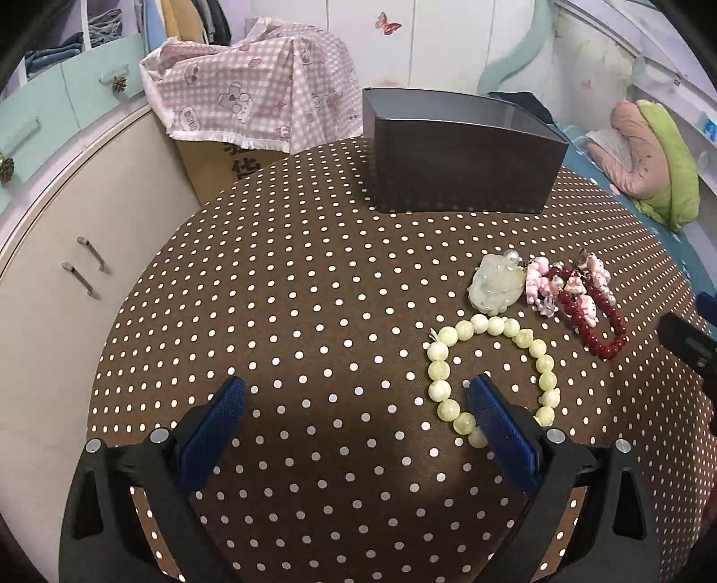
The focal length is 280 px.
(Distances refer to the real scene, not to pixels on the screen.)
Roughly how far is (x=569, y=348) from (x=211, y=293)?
0.694 ft

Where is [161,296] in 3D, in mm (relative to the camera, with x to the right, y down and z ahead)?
(-131, -3, 150)

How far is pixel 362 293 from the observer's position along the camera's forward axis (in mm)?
147

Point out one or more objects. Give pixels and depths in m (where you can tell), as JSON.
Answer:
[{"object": "pale green bead bracelet", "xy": [493, 372]}, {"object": "open dark box", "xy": [457, 153], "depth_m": 0.147}, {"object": "jade pendant", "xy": [495, 287], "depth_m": 0.137}]

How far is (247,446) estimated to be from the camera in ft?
0.336

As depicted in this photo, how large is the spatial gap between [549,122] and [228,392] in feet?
5.252

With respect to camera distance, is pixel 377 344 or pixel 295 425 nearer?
pixel 295 425

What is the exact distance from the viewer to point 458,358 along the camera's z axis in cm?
12.5

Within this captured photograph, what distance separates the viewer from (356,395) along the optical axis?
0.116 metres

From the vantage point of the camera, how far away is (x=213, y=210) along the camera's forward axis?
0.649 ft

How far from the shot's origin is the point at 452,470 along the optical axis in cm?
9.5

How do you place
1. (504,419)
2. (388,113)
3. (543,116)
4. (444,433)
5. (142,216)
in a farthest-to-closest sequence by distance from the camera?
(543,116), (142,216), (388,113), (444,433), (504,419)

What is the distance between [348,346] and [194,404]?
8.3 cm

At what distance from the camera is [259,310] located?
14.3cm

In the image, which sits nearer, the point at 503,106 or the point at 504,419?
the point at 504,419

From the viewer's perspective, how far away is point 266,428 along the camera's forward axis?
10.8 centimetres

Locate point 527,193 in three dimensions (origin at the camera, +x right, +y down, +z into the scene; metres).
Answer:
(0.128, -0.081, 0.172)

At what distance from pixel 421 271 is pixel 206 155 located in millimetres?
860
